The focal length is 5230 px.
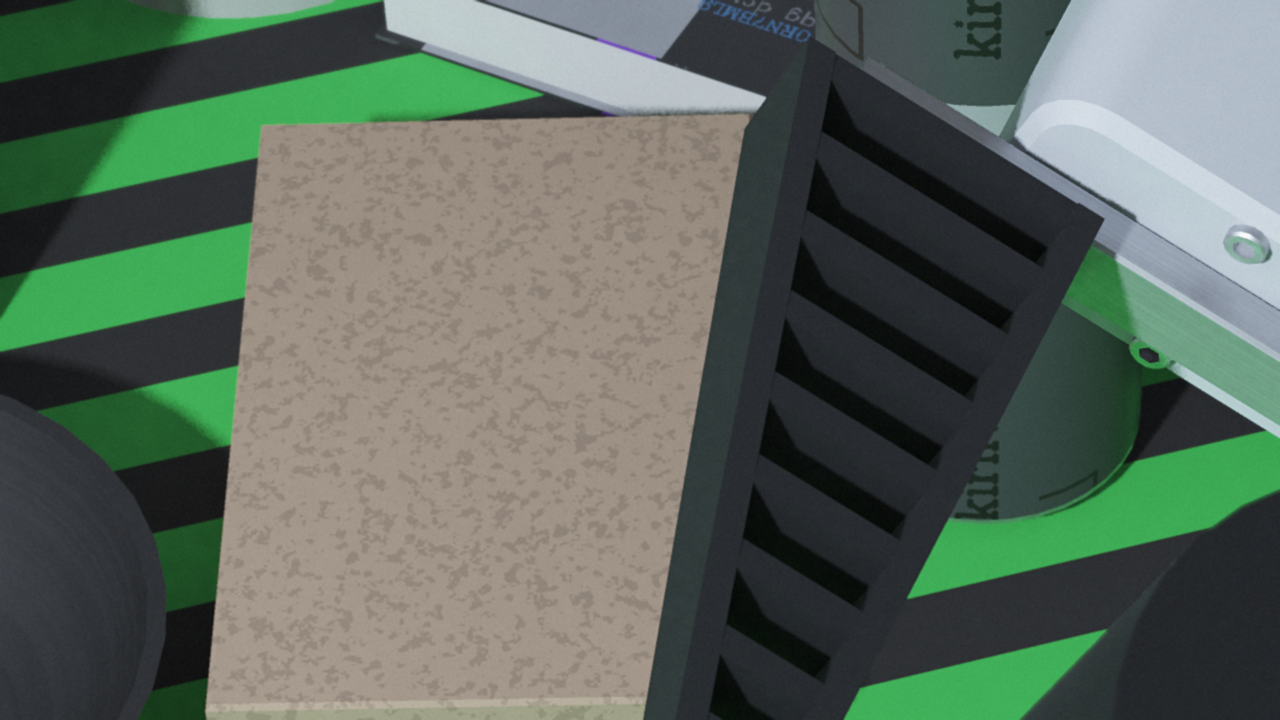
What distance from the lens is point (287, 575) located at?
0.827 meters

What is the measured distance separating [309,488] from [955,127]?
0.958ft

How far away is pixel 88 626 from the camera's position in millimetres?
844

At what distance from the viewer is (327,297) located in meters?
0.870

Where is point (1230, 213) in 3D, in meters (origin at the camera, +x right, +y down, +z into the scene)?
(0.063, -0.016, 0.561)

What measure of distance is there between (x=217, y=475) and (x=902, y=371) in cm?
35.8

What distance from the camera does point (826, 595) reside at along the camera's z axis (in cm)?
53.0

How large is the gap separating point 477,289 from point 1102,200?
0.312m

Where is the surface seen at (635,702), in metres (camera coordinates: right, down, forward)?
(-0.001, 0.053, 0.807)

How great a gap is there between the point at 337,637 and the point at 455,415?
5.0cm

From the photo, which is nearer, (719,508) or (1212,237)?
(719,508)

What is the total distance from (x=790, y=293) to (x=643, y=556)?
0.285 meters

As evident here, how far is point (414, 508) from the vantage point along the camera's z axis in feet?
2.743

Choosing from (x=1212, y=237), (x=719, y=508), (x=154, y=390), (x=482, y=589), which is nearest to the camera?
(x=719, y=508)

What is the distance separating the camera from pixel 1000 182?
55.8 centimetres

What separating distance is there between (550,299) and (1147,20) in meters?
0.310

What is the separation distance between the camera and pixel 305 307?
869 mm

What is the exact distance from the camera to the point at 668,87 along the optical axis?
0.935 m

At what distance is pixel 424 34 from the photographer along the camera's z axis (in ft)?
3.145

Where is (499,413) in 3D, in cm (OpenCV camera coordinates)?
(-2.3, 0.9, 85.0)

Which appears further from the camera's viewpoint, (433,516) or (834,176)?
(433,516)

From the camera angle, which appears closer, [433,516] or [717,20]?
[433,516]

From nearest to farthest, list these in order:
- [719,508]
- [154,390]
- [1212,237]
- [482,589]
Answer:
[719,508], [1212,237], [482,589], [154,390]
